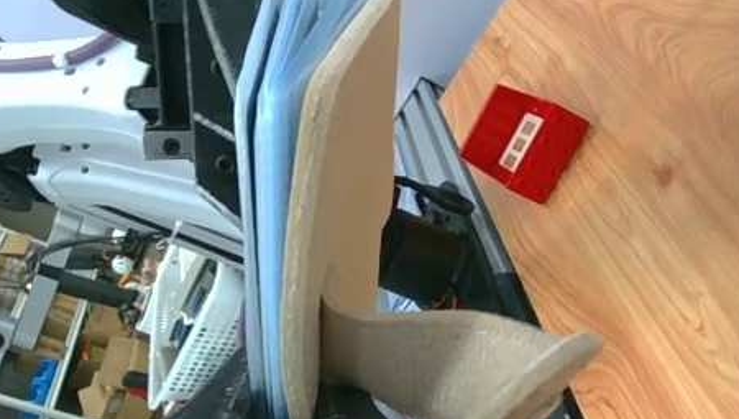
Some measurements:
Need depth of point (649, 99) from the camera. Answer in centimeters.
45.2 centimeters
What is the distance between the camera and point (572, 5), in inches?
22.9 inches
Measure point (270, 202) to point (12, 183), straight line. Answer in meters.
0.459 meters
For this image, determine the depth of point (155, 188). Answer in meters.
0.500 meters
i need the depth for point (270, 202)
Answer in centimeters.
10.8 centimeters
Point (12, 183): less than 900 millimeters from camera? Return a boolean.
true
